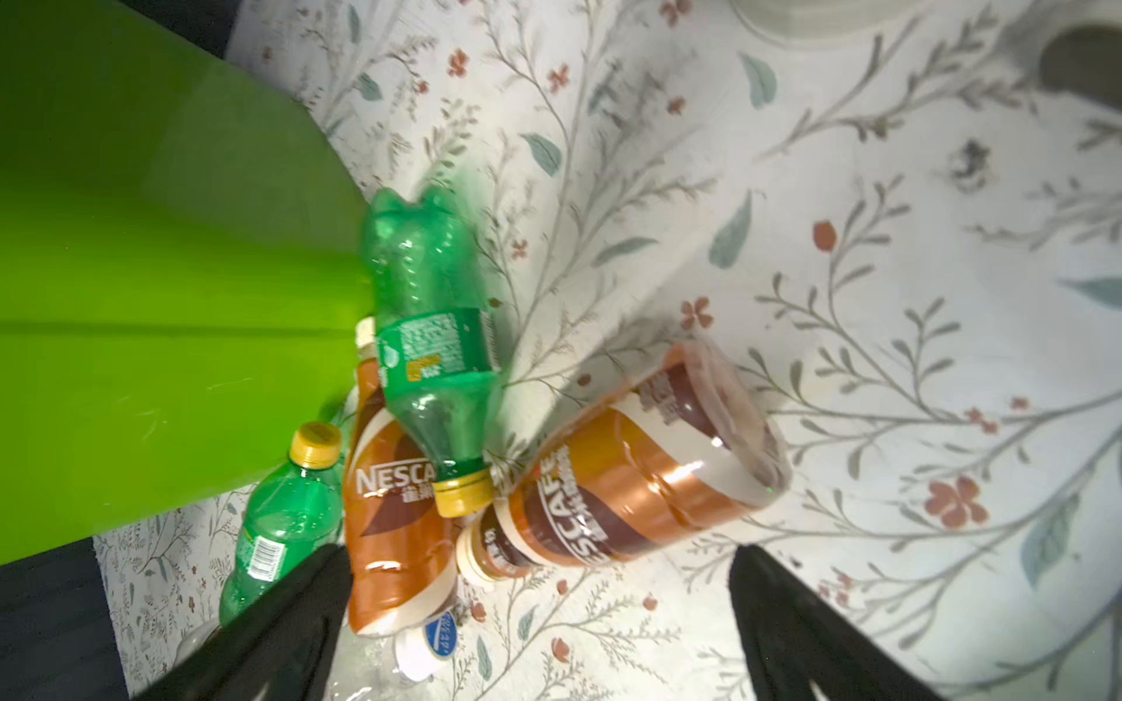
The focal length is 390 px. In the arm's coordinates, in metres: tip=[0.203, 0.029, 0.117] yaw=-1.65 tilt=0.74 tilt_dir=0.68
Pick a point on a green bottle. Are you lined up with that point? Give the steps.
Green bottle: pixel (433, 340)
Spot straight below the gripper: (609, 505)
Offset right in the picture ≈ -0.090 m
Offset up in the picture ≈ 0.056 m
Picture right, in the arm's axes = (cos(yaw), sin(yaw)) = (cos(-1.65), sin(-1.65)) = (-0.079, -0.997)
Picture up, in the arm's axes = (-sin(yaw), cos(yaw)) = (0.997, -0.079)
Move = offset right · picture right + offset up · picture up = -0.090 · (-0.079, -0.997) + 0.056 · (0.997, -0.079) = (0.063, 0.085) m
New position = tip + move = (0.203, 0.029) + (0.063, 0.085) = (0.266, 0.114) m
Distance to move = √(0.063² + 0.085²) = 0.106 m
Lined up (within 0.02 m)? 0.106 ≥ 0.02, so no
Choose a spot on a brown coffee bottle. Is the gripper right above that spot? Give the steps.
Brown coffee bottle: pixel (644, 480)
Spot straight below the gripper: (609, 505)
Offset right in the picture ≈ 0.012 m
Offset up in the picture ≈ 0.010 m
Picture right, in the arm's axes = (cos(yaw), sin(yaw)) = (cos(-1.65), sin(-1.65)) = (-0.079, -0.997)
Picture up, in the arm's axes = (-sin(yaw), cos(yaw)) = (0.997, -0.079)
Move = offset right · picture right + offset up · picture up = 0.012 · (-0.079, -0.997) + 0.010 · (0.997, -0.079) = (0.009, -0.013) m
New position = tip + move = (0.203, 0.029) + (0.009, -0.013) = (0.212, 0.016) m
Distance to move = √(0.009² + (-0.013)²) = 0.016 m
Lined up (within 0.02 m)? 0.016 < 0.02, so yes
